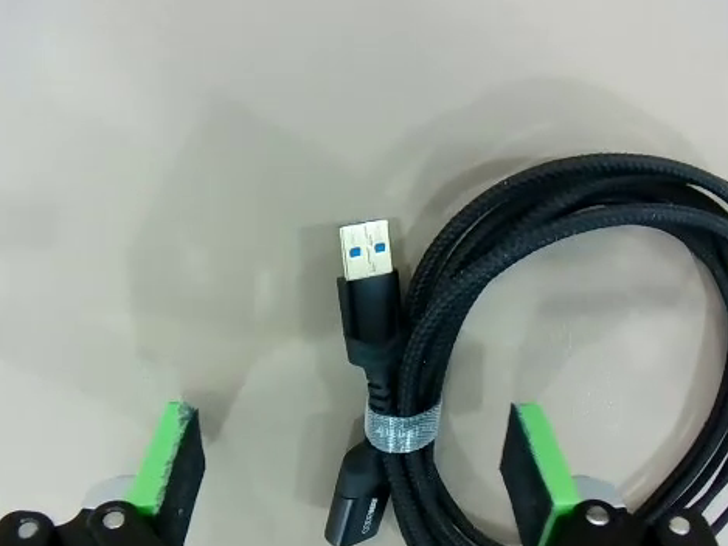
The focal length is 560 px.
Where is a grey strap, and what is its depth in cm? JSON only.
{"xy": [388, 433], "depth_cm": 13.4}
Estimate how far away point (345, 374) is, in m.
0.147
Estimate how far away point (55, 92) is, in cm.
11.8
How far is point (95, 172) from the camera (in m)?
0.125
